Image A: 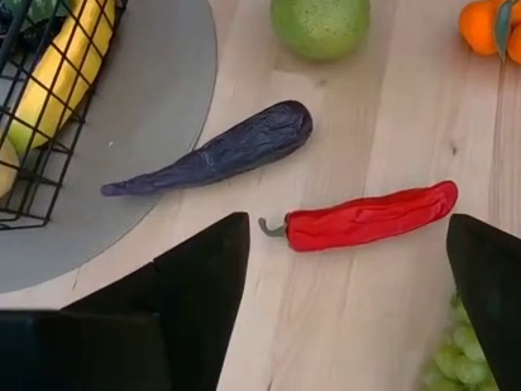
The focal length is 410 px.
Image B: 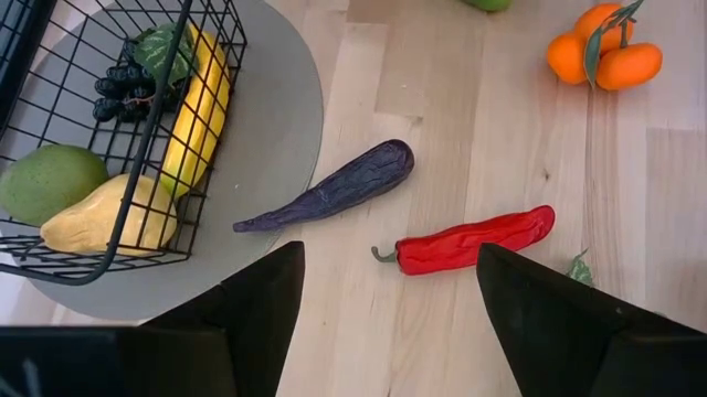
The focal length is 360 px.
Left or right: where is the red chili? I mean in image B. right
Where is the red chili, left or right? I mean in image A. right
